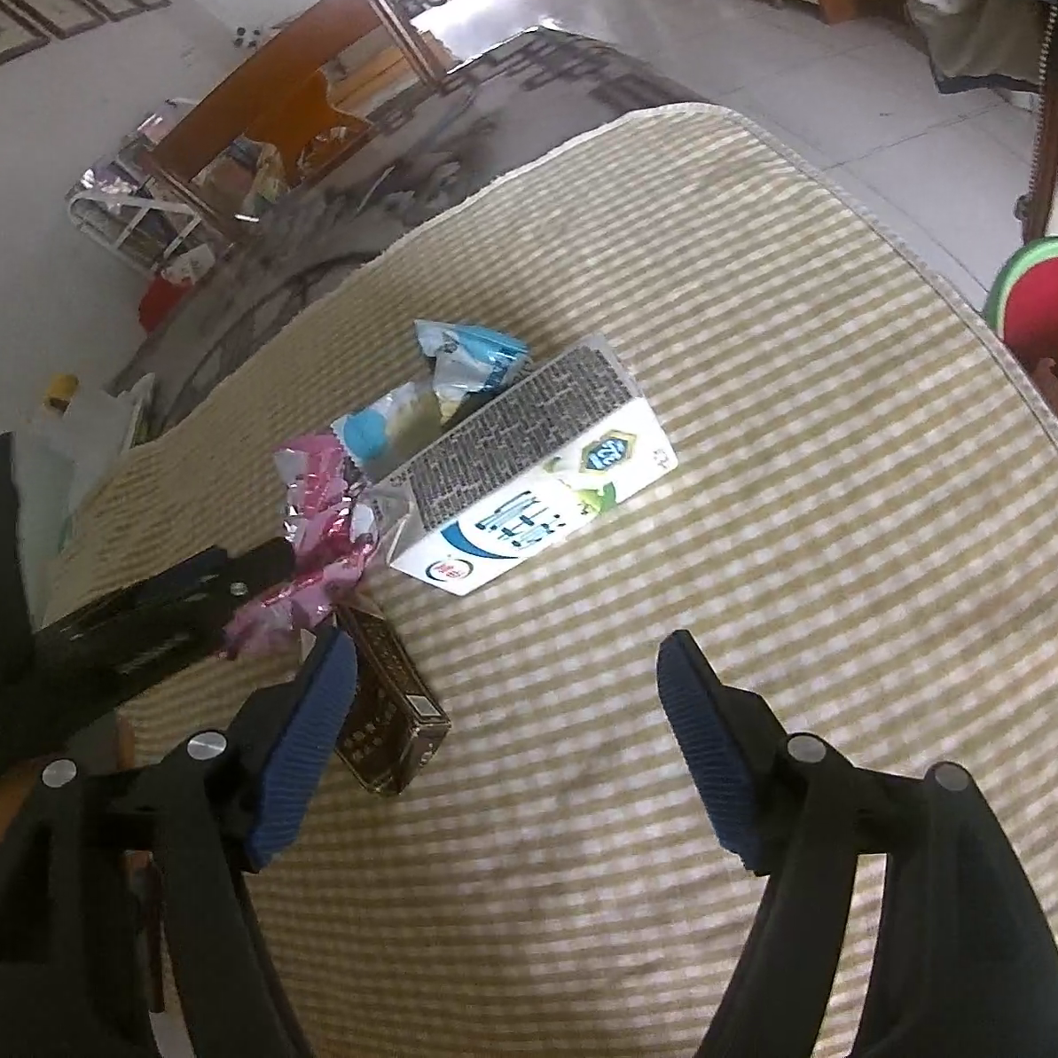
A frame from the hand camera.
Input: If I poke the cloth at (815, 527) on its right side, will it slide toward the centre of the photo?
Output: Yes.
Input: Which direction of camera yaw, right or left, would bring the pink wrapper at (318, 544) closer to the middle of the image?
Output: Left.
